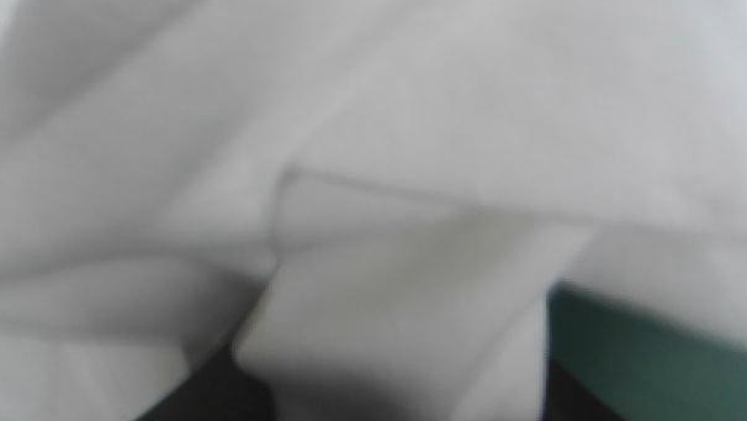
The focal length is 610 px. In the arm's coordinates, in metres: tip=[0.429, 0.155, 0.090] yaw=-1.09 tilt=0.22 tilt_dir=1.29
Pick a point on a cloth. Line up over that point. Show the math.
Cloth: pixel (185, 190)
Where the gripper would land: (381, 365)
Error right in the picture ≈ -0.038 m
Error up in the picture ≈ 0.035 m
Picture right, in the arm's axes = (cos(yaw), sin(yaw)) = (cos(-1.09), sin(-1.09)) = (0.462, -0.887)
Picture up, in the arm's axes = (-sin(yaw), cos(yaw)) = (0.887, 0.462)
Move = error right * picture right + error up * picture up = -0.038 * (0.462, -0.887) + 0.035 * (0.887, 0.462) = (0.013, 0.050) m
New position = tip + move = (0.429, 0.155) + (0.013, 0.050) = (0.442, 0.205) m
Length of the move = sqrt(0.013^2 + 0.050^2) = 0.052 m
Already lined up (within 0.02 m)? 0.052 >= 0.02, so no
